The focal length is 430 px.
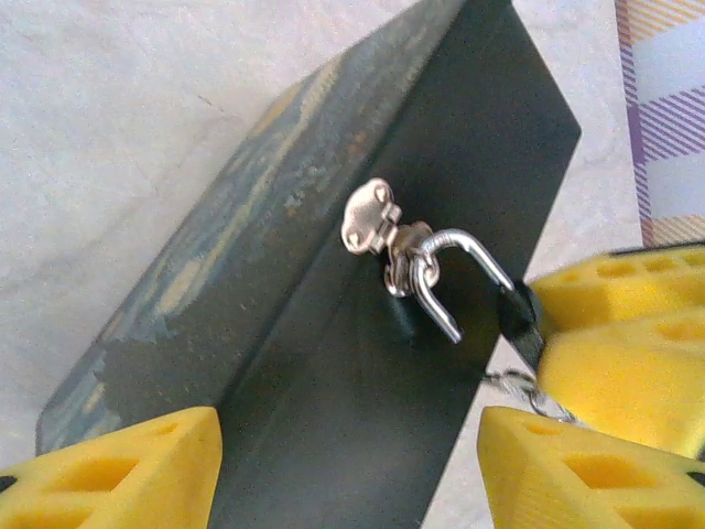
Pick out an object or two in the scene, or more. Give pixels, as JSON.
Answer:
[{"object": "small ring", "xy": [512, 384]}]

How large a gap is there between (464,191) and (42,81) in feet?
0.746

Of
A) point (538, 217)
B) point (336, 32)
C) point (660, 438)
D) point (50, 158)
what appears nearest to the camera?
point (660, 438)

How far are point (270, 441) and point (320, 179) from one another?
0.078 m

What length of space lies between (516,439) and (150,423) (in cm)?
6.7

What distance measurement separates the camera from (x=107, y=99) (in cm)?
24.2

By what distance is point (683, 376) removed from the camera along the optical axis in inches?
3.66

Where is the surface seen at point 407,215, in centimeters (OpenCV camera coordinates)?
(1.8, -1.5, 13.1)

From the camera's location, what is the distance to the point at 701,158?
60.5 cm

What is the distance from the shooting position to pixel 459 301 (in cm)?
14.4

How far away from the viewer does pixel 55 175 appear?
0.750ft

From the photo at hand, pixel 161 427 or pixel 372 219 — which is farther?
pixel 372 219

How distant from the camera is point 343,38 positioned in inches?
13.10

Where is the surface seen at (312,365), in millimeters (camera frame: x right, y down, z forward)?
(-9, 27, 120)

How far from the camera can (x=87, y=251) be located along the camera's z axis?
0.237 metres

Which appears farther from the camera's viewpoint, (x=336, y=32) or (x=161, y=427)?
(x=336, y=32)

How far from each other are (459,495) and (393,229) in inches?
14.47

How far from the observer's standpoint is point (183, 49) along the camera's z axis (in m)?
0.266
